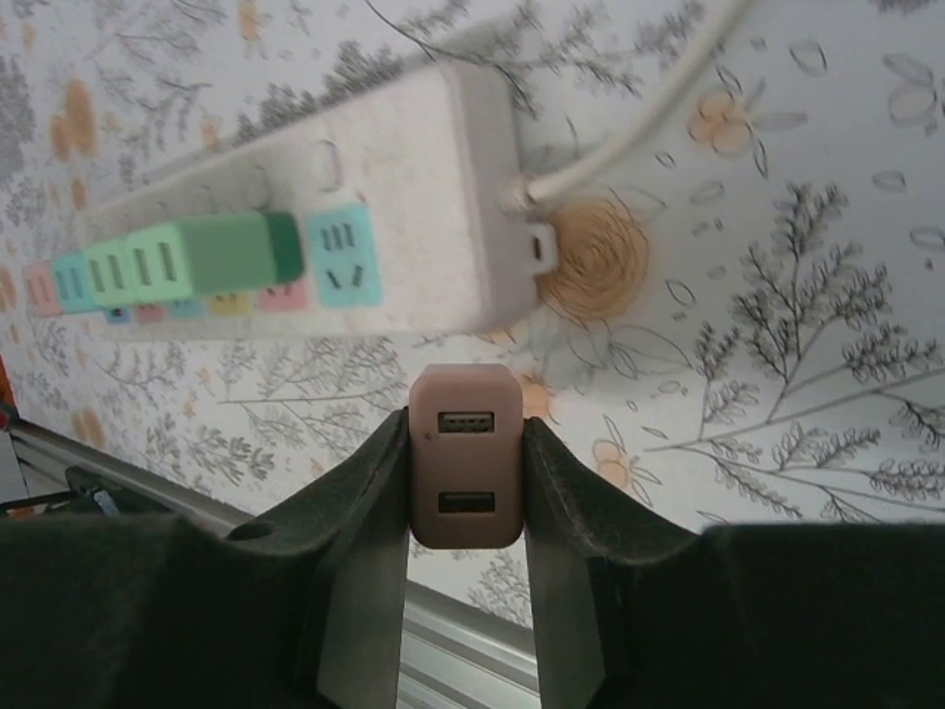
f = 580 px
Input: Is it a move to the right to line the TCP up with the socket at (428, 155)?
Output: No.
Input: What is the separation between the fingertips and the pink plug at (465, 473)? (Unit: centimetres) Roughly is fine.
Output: Something like 2 centimetres.
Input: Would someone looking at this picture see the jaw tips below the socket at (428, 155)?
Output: Yes.
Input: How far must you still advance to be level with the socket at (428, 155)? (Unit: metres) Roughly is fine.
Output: Approx. 0.07 metres.
